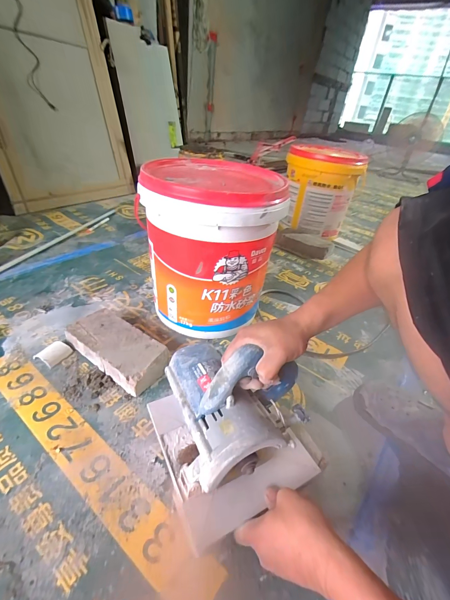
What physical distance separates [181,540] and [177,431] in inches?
5.06

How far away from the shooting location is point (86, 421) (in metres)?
0.48

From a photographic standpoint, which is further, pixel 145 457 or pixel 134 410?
pixel 134 410

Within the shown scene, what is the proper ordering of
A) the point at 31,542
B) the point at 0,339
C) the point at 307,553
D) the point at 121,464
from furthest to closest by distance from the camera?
the point at 0,339 > the point at 121,464 > the point at 31,542 > the point at 307,553

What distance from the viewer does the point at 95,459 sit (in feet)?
1.42

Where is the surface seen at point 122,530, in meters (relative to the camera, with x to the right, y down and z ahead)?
(-0.133, 0.300, 0.370)

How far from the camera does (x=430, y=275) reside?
0.892ft

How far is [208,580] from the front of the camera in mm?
342

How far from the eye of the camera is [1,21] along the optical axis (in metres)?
1.00

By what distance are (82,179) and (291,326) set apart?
4.250 ft

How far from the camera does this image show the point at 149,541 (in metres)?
0.36

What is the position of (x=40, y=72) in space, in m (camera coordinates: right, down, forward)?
(-0.666, -0.820, 1.025)

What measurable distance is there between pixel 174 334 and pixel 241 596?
0.46 meters

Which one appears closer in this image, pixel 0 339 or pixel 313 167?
pixel 0 339

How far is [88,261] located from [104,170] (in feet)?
2.13

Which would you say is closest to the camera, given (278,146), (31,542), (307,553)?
(307,553)

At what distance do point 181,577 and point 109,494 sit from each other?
0.14m

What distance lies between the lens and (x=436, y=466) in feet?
1.51

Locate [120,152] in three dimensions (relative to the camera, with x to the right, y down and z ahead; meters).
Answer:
(-0.506, -0.714, 1.382)

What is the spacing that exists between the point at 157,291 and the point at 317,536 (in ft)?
1.71

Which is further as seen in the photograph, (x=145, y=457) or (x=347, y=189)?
(x=347, y=189)

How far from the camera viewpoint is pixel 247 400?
388 mm

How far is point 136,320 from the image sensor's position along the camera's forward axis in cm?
70.4
